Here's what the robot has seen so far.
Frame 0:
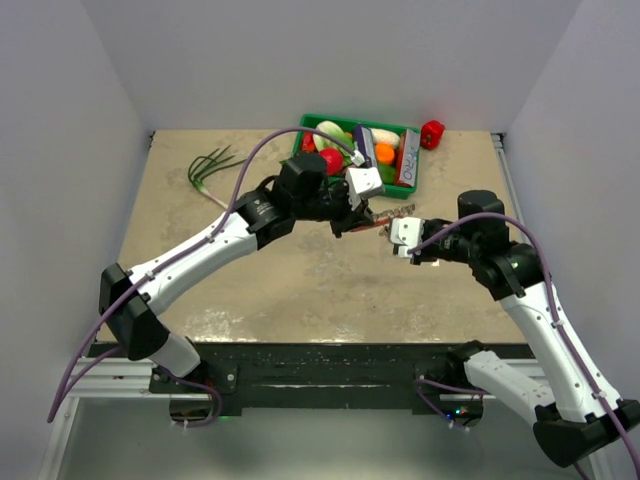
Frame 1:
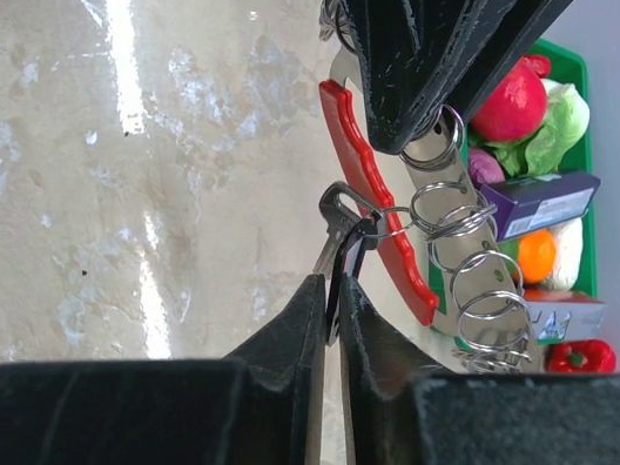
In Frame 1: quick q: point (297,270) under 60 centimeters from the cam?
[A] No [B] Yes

[B]

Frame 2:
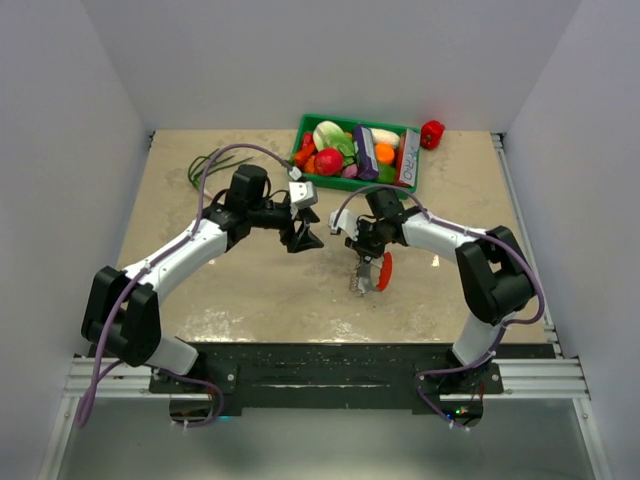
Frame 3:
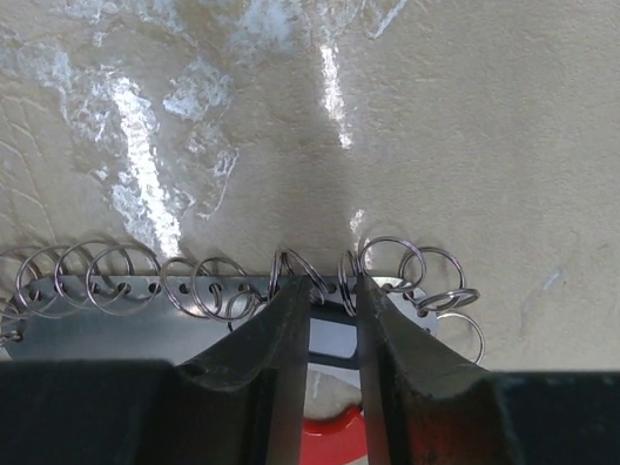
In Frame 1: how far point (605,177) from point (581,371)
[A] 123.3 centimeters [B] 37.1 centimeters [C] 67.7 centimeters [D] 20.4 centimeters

[C]

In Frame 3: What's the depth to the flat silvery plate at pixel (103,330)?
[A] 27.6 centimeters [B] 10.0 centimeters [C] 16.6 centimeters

[C]

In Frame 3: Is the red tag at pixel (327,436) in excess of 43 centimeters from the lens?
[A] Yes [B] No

[B]

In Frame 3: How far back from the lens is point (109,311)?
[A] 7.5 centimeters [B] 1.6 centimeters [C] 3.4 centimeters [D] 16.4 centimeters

[D]

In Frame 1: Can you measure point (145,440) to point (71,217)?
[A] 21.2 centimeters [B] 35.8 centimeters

[B]

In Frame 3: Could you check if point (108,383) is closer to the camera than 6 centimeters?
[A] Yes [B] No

[A]

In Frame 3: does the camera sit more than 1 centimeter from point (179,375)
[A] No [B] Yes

[B]

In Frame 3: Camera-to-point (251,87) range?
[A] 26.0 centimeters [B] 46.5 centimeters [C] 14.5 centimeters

[C]

